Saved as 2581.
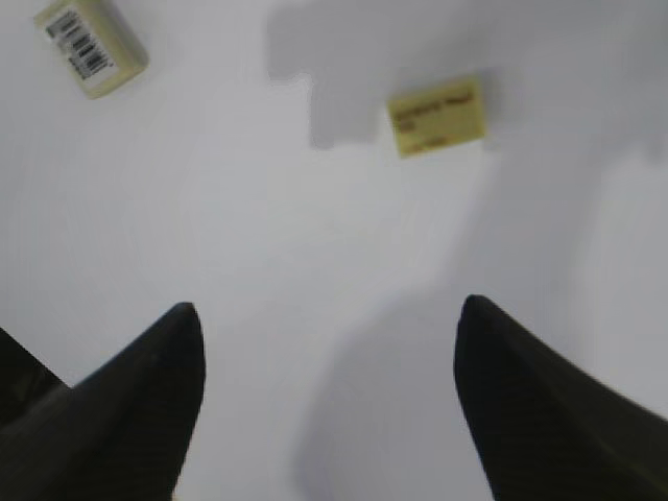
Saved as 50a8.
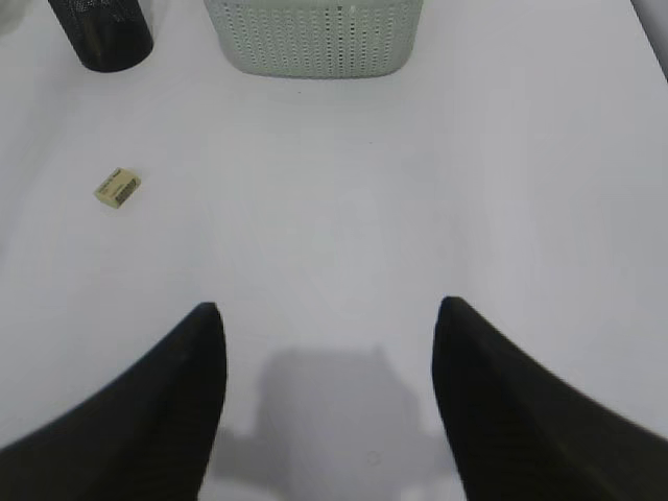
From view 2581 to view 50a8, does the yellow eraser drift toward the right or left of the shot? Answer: left
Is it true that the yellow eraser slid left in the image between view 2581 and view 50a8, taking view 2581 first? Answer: yes
